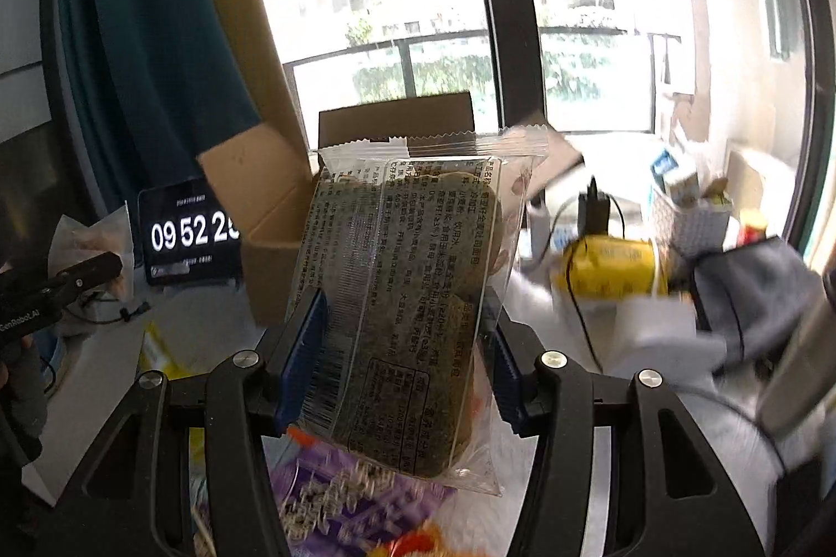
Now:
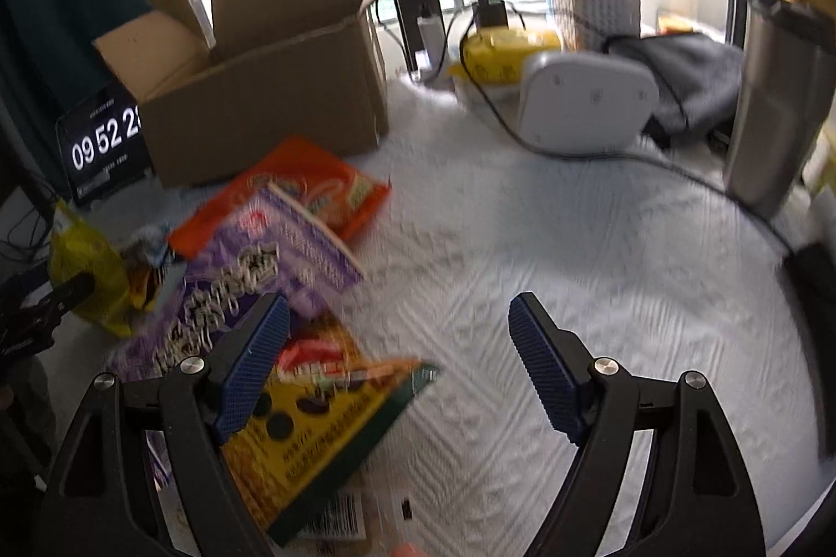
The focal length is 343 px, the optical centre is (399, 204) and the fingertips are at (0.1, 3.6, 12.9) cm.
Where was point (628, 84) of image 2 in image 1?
[705, 355]
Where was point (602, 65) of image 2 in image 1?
[690, 343]
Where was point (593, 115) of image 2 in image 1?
[671, 369]
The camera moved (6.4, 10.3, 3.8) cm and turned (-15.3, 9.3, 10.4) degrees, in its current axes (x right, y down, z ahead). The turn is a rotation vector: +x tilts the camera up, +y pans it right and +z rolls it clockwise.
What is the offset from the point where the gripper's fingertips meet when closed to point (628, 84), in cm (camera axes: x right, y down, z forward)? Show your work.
Same point in image 1: (705, 355)
Lens distortion: too large to triangulate
Depth ~ 18.2 cm
Right of the camera ~ 15.5 cm
Down from the camera ~ -8.1 cm
From the fingertips = (right, down, depth) - fingertips = (15.5, -8.1, 18.2) - (0.1, 3.6, 12.9) = (15.4, -11.7, 5.3) cm
Would the fingertips close on that exact spot? no
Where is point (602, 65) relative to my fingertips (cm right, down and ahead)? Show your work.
Same point in image 1: (690, 343)
Lens distortion: too large to triangulate
Depth ~ 17.8 cm
Right of the camera ~ 13.1 cm
Down from the camera ~ -9.0 cm
From the fingertips = (right, down, depth) - fingertips = (13.1, -9.0, 17.8) - (0.1, 3.6, 12.9) = (13.0, -12.6, 4.9) cm
Would the fingertips close on that exact spot? no
